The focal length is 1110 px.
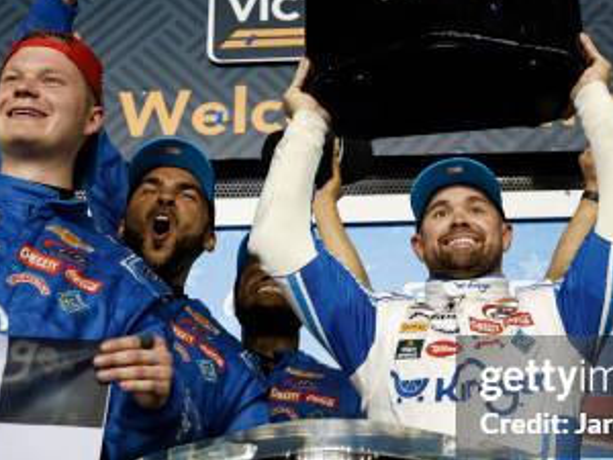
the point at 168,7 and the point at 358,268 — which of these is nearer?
the point at 358,268

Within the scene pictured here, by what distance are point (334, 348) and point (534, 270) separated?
1.46 meters

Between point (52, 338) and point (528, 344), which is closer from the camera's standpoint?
point (52, 338)

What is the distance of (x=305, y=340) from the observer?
3.70 metres

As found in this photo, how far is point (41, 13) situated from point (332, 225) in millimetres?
937

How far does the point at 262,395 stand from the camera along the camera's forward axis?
2.43 metres

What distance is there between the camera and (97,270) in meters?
2.11

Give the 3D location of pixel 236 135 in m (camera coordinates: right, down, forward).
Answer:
(-0.25, -0.34, 4.00)

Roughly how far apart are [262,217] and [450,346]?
0.50 m

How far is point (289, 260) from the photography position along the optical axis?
241 cm

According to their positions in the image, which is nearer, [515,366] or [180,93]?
[515,366]

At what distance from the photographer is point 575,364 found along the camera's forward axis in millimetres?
2100

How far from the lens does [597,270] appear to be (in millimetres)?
2356

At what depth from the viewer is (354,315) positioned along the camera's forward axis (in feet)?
8.18

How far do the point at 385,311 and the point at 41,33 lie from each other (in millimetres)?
985

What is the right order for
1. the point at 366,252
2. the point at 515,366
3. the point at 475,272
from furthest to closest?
the point at 366,252, the point at 475,272, the point at 515,366

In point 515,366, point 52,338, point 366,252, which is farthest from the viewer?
point 366,252

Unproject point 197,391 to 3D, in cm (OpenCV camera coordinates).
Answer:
(-22, 33, 228)

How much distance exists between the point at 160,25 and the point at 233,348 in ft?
6.22

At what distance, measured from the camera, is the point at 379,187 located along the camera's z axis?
399cm

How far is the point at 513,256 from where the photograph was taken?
3.82 meters

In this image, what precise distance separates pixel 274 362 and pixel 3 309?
1414mm

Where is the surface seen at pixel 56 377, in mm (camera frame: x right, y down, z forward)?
(-369, 217, 1652)
